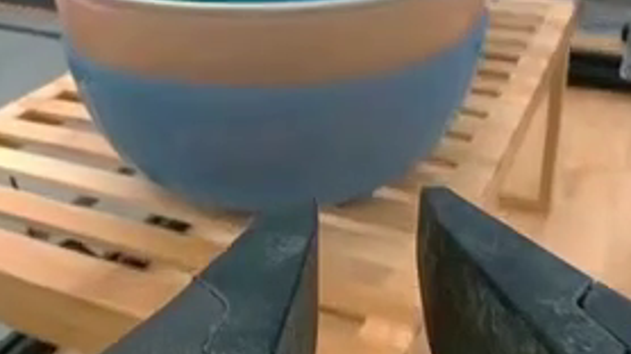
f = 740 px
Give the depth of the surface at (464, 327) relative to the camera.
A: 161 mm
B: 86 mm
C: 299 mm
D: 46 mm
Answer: B: 86 mm
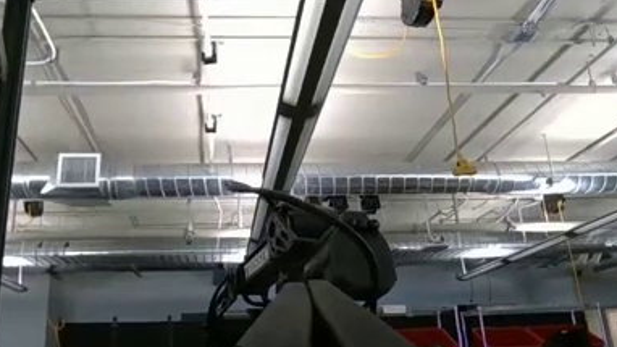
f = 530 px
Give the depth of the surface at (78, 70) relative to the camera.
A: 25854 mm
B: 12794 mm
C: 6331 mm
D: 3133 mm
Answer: D: 3133 mm
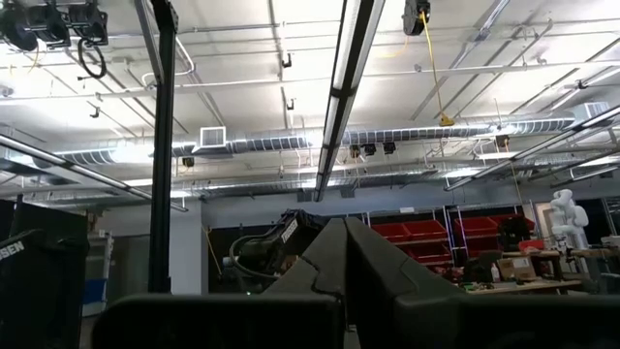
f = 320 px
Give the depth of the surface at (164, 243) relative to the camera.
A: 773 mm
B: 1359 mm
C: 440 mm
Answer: A: 773 mm
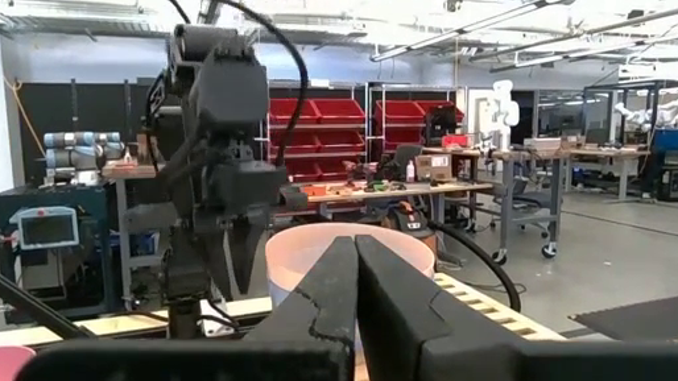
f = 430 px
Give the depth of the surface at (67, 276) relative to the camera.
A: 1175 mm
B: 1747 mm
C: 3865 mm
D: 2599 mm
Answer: D: 2599 mm
